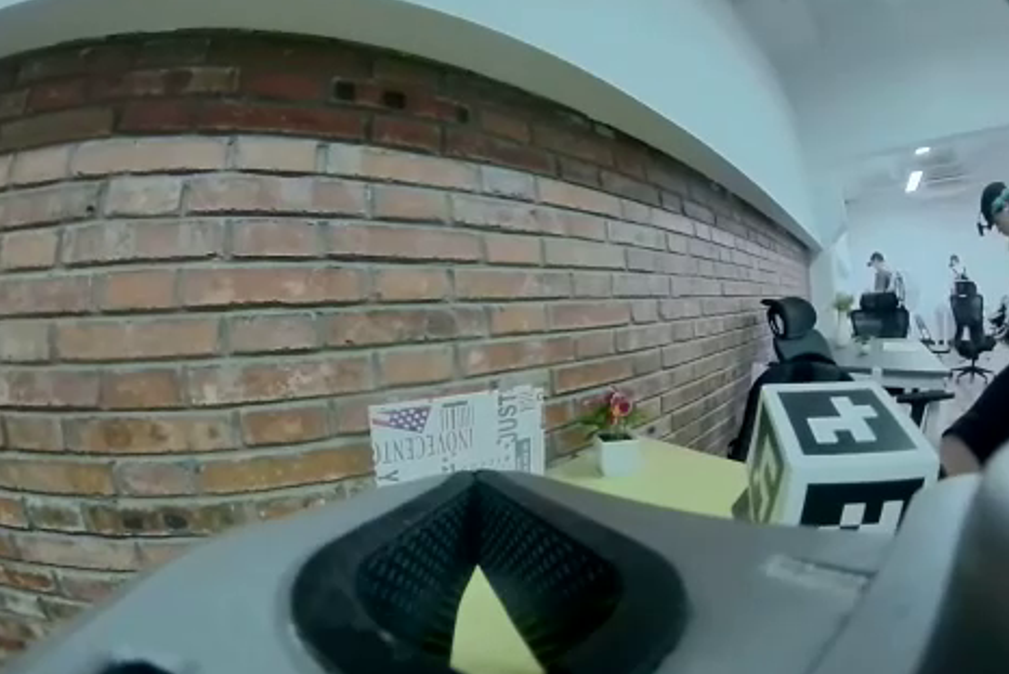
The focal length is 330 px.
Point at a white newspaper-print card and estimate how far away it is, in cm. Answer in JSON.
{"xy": [423, 438], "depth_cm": 40.9}
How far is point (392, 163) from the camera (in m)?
0.445
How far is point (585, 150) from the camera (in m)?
0.625
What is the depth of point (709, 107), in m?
0.670
